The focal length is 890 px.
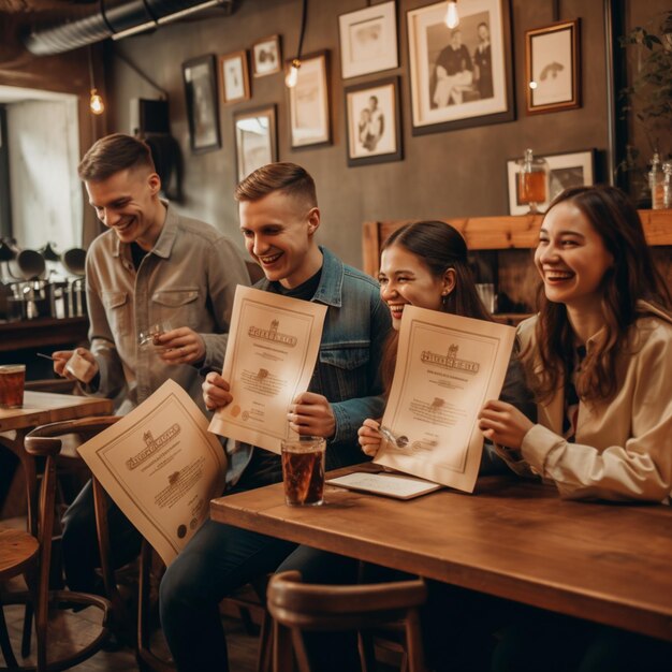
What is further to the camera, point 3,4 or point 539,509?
point 3,4

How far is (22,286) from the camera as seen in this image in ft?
17.9

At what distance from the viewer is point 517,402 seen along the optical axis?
6.27ft

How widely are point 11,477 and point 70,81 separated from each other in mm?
3134

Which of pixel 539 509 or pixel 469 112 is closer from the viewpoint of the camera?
pixel 539 509

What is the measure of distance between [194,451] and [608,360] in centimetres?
101

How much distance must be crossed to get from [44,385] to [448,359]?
2.80 meters

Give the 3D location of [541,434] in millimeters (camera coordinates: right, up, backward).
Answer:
(387, -185, -1682)

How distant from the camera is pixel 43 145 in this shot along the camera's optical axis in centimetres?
639

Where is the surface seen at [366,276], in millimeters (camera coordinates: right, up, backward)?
(82, 160, -2396)

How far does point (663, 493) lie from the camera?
5.39 ft

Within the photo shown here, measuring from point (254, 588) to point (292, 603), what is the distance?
5.21ft

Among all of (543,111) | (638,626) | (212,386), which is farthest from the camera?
(543,111)

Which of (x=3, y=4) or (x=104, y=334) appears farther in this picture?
(x=3, y=4)

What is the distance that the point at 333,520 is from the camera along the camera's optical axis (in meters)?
1.59

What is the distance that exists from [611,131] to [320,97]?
1.86m

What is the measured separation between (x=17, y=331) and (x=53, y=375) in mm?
525

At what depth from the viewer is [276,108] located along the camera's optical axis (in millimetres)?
5395

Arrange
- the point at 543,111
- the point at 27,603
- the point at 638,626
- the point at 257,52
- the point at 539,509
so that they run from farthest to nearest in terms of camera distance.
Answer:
the point at 257,52
the point at 543,111
the point at 27,603
the point at 539,509
the point at 638,626

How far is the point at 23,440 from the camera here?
2.91 meters

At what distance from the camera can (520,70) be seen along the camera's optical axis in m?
4.20

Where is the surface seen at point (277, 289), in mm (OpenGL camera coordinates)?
(-156, 124, -2375)

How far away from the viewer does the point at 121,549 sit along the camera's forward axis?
2680 millimetres
